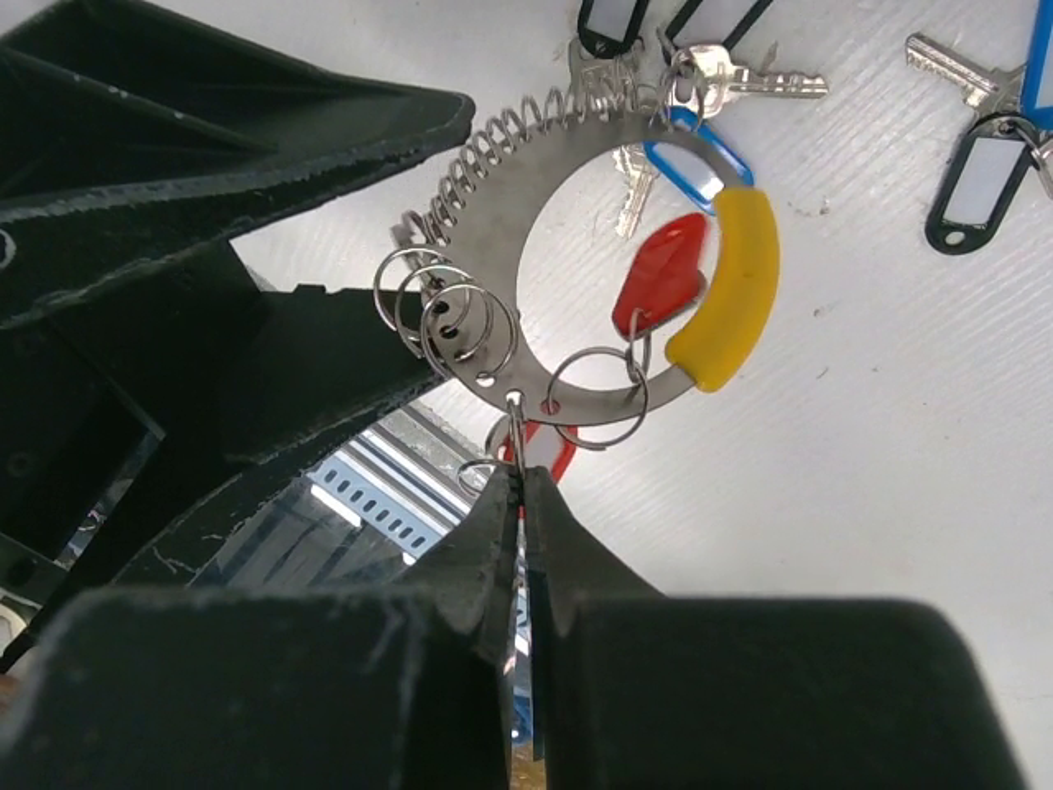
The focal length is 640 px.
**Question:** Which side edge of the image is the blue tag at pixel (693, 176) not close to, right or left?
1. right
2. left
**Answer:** 2.

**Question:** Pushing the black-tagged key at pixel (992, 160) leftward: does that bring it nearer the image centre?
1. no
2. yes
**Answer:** 2.

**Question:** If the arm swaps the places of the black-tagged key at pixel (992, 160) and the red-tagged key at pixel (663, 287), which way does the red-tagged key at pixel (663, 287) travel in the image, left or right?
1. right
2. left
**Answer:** 1.

